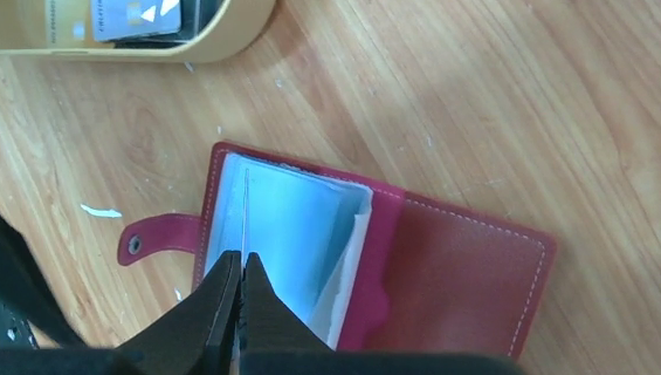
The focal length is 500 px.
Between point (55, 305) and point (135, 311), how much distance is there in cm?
12.6

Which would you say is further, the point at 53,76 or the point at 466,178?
the point at 53,76

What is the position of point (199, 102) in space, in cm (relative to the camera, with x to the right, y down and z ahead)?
(-6.8, -4.4, 25.6)

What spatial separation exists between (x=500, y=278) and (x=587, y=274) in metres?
0.03

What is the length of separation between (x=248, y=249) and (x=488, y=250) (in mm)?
106

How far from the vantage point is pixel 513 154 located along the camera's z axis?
0.21 m

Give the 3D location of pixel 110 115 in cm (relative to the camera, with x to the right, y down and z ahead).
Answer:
(-12.8, -4.2, 27.9)

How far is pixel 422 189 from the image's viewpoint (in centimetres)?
22.0

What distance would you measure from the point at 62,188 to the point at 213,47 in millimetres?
159

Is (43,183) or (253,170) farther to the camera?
(43,183)

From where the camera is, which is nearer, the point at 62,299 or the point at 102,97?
the point at 102,97

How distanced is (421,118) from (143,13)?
0.451 ft

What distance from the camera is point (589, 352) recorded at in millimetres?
205

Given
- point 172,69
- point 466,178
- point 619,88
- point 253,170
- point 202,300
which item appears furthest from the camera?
point 172,69

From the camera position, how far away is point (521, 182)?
207mm

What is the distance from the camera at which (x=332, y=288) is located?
8.91 inches

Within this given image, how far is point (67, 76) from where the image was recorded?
28.8cm

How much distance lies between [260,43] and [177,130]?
66mm

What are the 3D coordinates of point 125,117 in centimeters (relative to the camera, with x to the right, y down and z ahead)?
(-11.7, -4.0, 27.5)

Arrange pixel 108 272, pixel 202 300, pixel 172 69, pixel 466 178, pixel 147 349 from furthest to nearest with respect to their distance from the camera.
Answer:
1. pixel 108 272
2. pixel 172 69
3. pixel 466 178
4. pixel 202 300
5. pixel 147 349

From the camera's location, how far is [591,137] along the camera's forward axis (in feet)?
0.65

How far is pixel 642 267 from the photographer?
196 mm

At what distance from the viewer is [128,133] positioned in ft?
0.90
